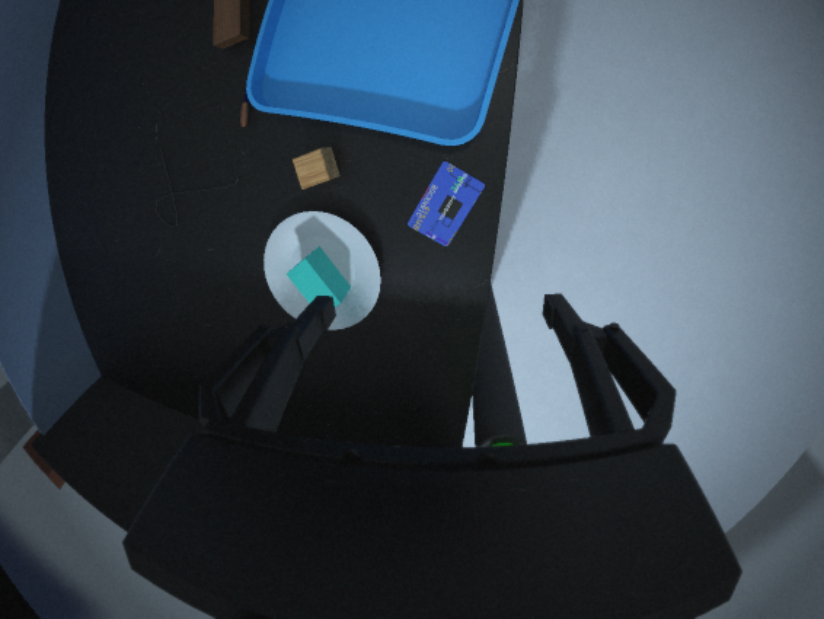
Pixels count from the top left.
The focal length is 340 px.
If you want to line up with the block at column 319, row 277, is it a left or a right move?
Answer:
Left.
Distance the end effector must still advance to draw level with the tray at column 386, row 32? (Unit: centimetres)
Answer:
22.3 cm.
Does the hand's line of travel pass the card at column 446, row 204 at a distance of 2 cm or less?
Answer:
Yes.
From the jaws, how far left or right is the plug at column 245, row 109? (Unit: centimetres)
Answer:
24.2 cm to the left.
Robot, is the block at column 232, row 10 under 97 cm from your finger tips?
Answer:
Yes.
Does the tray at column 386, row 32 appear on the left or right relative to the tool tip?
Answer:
Left.
